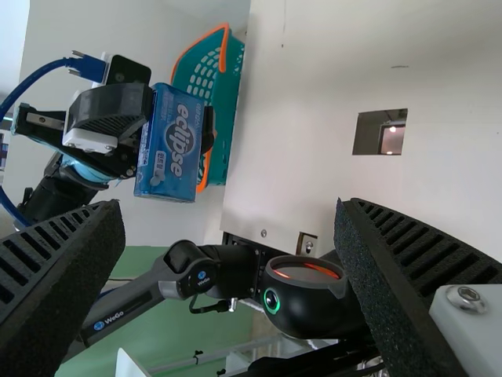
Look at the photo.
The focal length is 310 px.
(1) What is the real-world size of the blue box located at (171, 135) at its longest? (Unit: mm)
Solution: 77
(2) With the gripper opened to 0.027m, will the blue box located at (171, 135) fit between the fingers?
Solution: No
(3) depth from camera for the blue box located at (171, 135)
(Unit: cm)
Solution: 20.8
